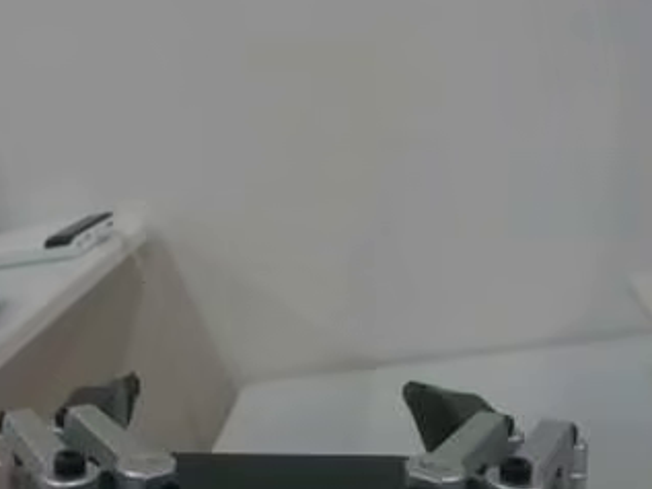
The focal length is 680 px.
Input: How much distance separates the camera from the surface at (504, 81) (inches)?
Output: Looks like 24.9 inches.
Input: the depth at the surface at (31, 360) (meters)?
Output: The surface at (31, 360) sits about 0.803 meters away.
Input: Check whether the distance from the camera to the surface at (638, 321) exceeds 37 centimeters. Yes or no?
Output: Yes
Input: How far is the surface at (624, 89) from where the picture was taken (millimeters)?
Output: The surface at (624, 89) sits about 620 millimeters away.
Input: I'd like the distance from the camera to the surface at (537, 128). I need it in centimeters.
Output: About 64.0 centimeters from the camera.
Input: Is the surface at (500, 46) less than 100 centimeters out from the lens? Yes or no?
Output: Yes
